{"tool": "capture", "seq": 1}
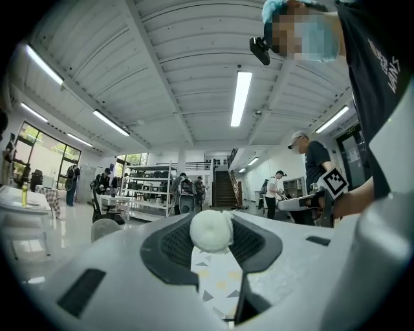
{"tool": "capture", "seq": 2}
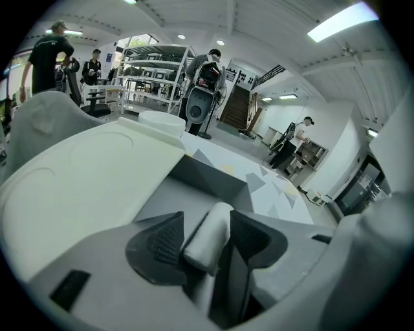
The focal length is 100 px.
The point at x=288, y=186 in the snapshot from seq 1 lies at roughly 2.79m from the camera.
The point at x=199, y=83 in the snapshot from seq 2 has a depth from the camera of 1.07m.
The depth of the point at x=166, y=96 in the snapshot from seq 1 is 1.54m.
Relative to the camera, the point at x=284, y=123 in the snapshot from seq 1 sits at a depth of 2.41m.
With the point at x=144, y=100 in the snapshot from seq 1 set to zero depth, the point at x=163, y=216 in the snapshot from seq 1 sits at 1.26m.
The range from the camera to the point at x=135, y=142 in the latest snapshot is 0.12m.
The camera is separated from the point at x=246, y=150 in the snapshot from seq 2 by 2.93m.
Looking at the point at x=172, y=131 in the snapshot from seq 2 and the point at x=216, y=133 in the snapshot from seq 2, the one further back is the point at x=216, y=133 in the snapshot from seq 2.
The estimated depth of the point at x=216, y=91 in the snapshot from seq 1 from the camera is 1.67m.
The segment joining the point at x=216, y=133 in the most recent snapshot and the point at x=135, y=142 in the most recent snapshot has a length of 2.86m.
